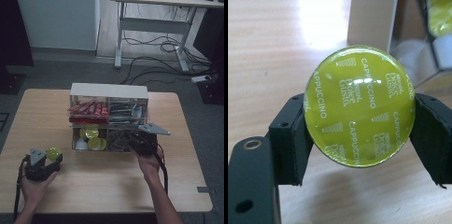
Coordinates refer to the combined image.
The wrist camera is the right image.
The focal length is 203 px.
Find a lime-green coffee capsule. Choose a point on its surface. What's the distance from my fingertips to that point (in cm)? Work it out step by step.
Where the fingertips would meet: at (367, 115), depth ≈ 11.2 cm
Lime-green coffee capsule: at (359, 105), depth ≈ 7.7 cm
Ahead = object depth - fingertip depth = 7.7 - 11.2 = -3.5 cm
Right of the fingertips ≈ -0.6 cm
Down from the fingertips ≈ -0.4 cm
Distance = √(ahead² + right² + down²) = √((-3.5)² + (-0.6)² + (-0.4)²) = 3.6 cm
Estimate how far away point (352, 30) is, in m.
0.258
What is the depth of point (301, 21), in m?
0.299
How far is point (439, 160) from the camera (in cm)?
6.9
